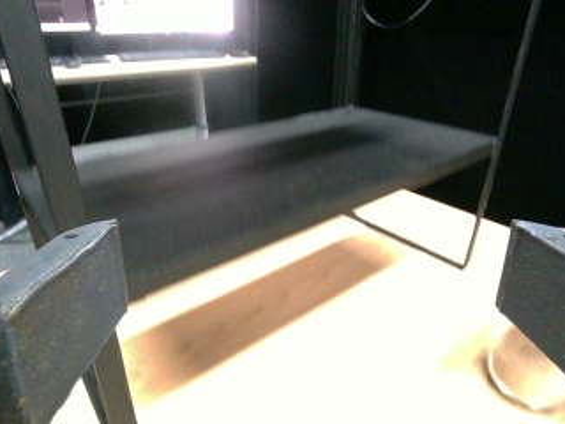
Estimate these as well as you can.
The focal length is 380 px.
the surface at (x=99, y=136)-the surface at (x=401, y=267) closer to camera = surface at (x=401, y=267)
measured depth of the surface at (x=209, y=34) (cm) = 180.2
the surface at (x=348, y=267) depth from viewpoint (cm) = 32.3
far object the surface at (x=408, y=331) vs the surface at (x=156, y=265) = surface at (x=408, y=331)
